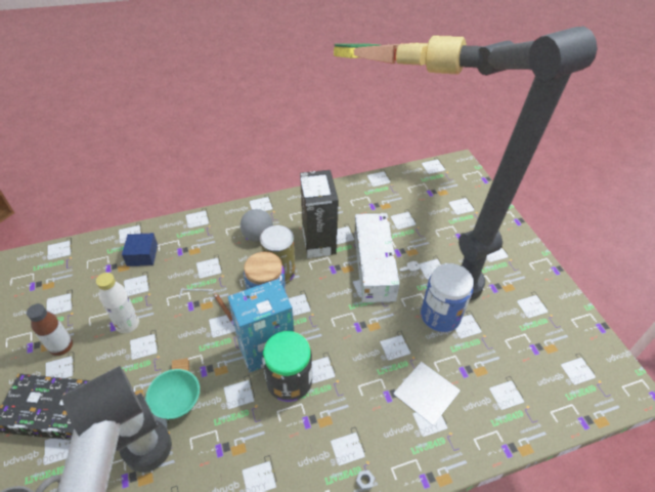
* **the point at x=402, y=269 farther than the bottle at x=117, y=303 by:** 17.9 cm
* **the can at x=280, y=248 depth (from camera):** 102.4 cm
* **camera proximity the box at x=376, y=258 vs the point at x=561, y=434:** the point at x=561, y=434
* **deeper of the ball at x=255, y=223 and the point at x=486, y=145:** the point at x=486, y=145
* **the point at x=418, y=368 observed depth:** 98.7 cm
